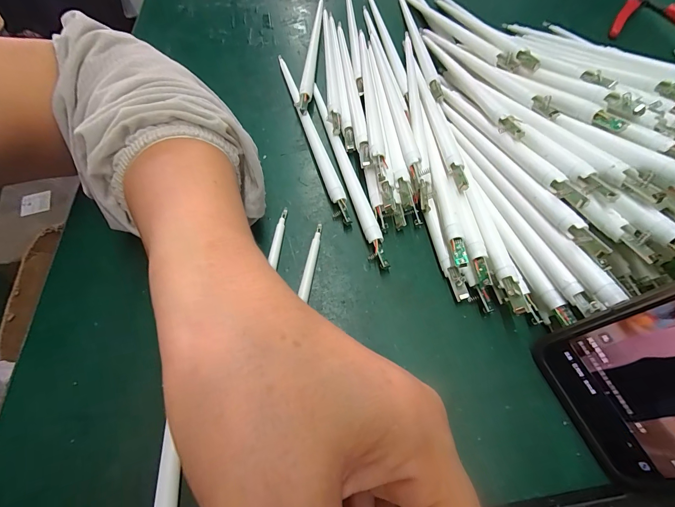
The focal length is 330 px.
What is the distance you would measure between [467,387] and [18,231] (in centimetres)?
128.5

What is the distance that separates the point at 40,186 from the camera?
3.271 feet

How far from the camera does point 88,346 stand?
192 millimetres

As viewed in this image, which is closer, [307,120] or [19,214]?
[307,120]

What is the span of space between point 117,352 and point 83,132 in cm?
12.3

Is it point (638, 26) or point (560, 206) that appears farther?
point (638, 26)

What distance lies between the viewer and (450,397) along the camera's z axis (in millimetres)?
187

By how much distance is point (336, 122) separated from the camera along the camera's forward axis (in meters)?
0.271

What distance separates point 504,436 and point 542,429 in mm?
22

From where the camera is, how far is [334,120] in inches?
10.71

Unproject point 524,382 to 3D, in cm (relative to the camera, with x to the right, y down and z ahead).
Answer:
(10.9, 7.5, 19.2)

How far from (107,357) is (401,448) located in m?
0.185

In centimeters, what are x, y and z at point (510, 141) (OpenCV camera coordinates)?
(11.8, -7.7, 22.6)

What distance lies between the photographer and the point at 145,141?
15.0cm

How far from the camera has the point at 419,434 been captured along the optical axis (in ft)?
0.286

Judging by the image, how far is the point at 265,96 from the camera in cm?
30.0

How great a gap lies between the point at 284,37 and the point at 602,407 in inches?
15.96

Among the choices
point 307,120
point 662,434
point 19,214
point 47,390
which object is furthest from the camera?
point 19,214

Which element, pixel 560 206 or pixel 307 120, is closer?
pixel 560 206

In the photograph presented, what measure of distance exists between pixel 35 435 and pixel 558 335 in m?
0.283

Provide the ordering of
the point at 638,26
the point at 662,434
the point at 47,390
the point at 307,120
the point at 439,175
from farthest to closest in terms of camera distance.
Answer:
the point at 638,26, the point at 307,120, the point at 439,175, the point at 47,390, the point at 662,434

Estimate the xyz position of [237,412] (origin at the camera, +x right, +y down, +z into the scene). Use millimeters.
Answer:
(-23, 36, 74)

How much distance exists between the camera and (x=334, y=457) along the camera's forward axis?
7.7cm
